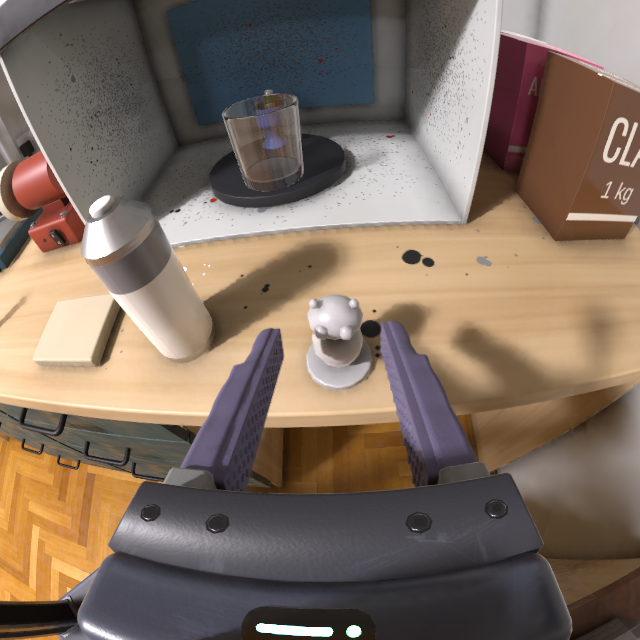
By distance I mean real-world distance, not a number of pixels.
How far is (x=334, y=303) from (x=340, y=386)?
66 mm

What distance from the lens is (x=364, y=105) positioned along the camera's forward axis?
0.46 m

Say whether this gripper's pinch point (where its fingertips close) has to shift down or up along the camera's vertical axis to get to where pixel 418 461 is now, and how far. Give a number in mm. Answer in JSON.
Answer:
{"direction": "down", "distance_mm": 29}

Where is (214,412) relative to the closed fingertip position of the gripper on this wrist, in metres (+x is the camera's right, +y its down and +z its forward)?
(-0.041, 0.020, -0.066)

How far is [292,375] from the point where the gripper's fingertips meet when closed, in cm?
7.7

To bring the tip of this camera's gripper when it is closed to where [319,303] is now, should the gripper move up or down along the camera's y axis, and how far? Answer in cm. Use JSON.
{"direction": "up", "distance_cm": 2.0}

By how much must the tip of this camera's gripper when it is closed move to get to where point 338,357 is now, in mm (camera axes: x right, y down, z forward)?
(6, 13, 36)

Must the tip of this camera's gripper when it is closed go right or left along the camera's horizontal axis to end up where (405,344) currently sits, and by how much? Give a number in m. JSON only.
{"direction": "right", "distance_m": 0.031}

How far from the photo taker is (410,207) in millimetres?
327

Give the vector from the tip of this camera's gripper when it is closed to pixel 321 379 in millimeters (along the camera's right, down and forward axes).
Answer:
(-5, 31, 56)

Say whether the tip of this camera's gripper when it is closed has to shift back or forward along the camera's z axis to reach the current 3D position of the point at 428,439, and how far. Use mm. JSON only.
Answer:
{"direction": "back", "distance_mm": 85}

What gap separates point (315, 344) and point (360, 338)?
1.13 inches

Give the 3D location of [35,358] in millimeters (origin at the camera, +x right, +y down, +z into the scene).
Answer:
(-295, 40, 249)

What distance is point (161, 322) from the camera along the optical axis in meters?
0.20

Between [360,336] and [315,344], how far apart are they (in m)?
0.03

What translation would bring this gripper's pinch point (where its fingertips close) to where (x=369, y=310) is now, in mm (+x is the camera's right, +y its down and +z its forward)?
(34, -18, 93)

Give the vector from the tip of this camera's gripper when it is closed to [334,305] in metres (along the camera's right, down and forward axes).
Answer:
(0.002, -0.018, 0.015)

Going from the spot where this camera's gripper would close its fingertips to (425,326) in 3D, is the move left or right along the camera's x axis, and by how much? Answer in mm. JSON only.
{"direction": "right", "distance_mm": 76}

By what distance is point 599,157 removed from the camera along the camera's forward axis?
0.20m

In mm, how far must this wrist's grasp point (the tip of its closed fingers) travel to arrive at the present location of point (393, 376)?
49
